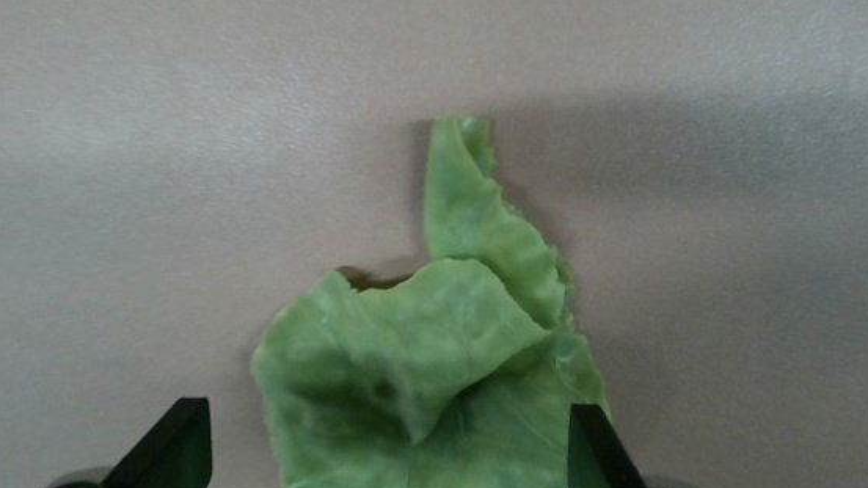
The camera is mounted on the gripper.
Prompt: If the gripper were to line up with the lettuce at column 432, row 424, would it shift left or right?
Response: Right, judging by the image.

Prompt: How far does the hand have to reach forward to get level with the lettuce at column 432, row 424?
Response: 1.6cm or so.

